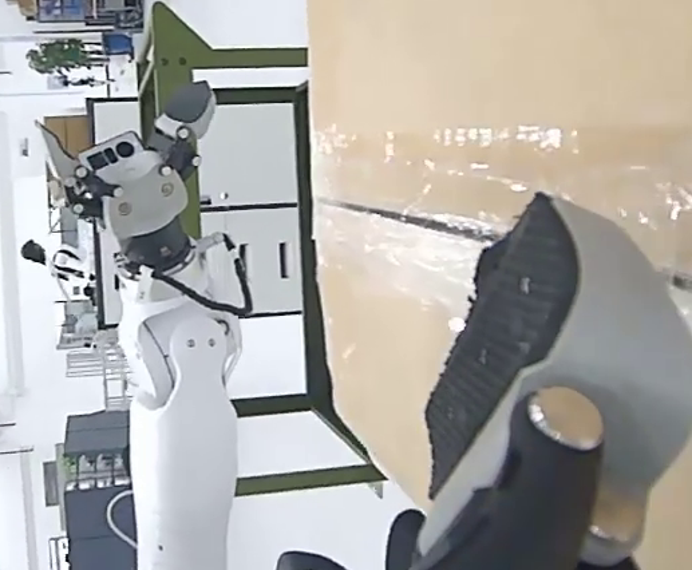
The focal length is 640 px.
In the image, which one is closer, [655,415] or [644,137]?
[655,415]

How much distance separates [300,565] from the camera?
104.6cm

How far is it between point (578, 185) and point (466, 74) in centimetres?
5.3

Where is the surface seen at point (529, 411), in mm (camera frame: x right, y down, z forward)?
(20, 14, 79)

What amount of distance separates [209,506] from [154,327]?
166 millimetres

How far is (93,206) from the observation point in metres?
0.46

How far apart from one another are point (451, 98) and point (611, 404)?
0.459 ft

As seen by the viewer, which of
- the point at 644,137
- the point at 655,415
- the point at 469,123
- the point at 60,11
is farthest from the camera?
the point at 60,11

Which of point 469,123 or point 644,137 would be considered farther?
point 469,123

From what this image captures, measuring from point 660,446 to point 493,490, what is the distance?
0.94 inches

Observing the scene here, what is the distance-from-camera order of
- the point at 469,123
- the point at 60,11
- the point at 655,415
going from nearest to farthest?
the point at 655,415 → the point at 469,123 → the point at 60,11

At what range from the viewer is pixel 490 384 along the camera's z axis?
0.09 m

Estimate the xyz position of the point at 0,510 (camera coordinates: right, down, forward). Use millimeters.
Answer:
(-3205, 2154, 5596)

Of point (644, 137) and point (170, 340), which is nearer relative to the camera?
point (644, 137)

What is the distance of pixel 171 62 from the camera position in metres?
0.80

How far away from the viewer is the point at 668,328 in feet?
0.28

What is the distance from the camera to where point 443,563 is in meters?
0.07

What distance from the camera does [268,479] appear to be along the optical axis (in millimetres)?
966

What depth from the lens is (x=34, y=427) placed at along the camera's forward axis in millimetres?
5671

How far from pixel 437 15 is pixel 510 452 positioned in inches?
6.38

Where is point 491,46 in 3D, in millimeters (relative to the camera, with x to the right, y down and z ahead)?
(39, -66, 181)

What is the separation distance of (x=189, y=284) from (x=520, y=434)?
0.46 meters

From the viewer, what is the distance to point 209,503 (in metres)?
0.56
